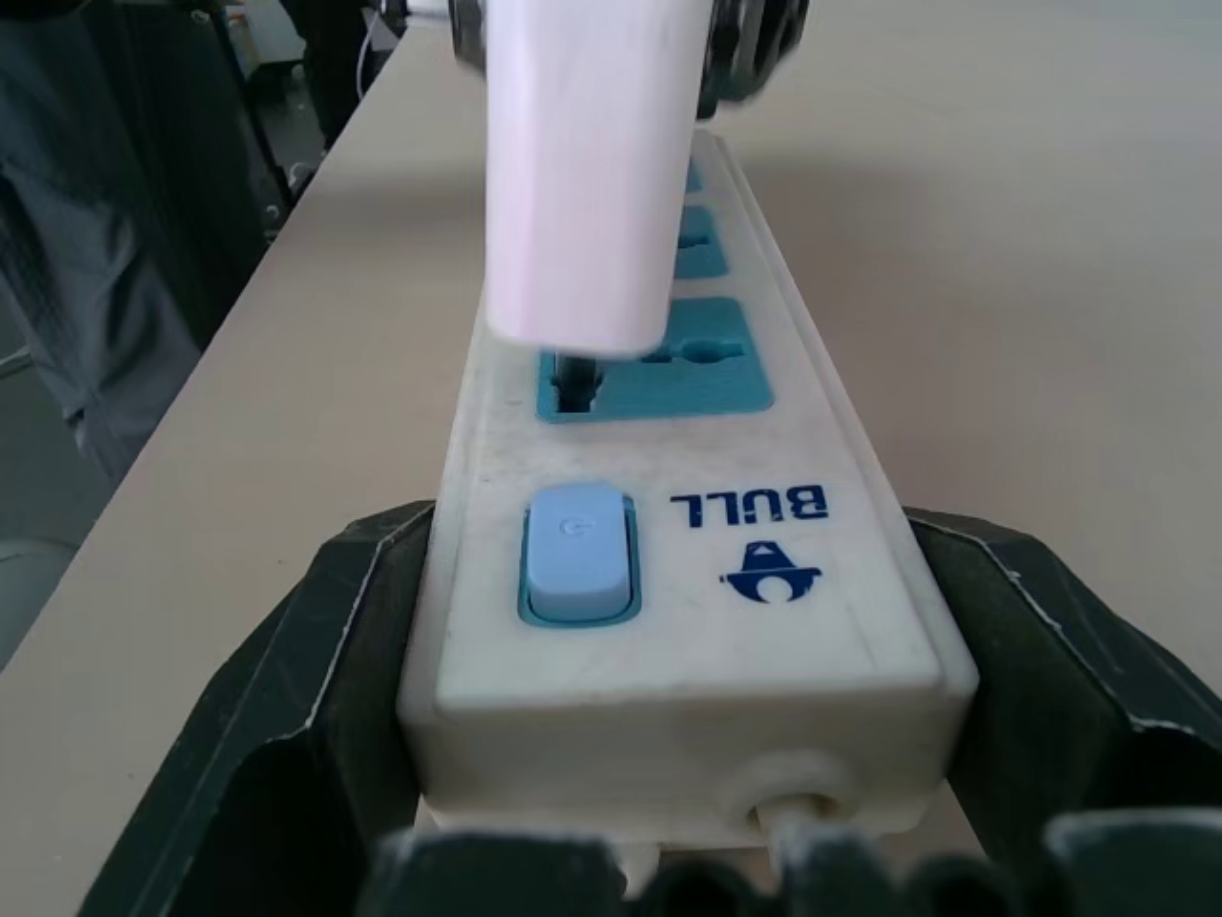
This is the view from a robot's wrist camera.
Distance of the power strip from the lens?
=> 7.1 centimetres
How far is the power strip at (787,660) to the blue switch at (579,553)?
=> 2.3 centimetres
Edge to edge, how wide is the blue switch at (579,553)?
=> 1.1 centimetres
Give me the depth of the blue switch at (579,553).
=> 7.7 centimetres
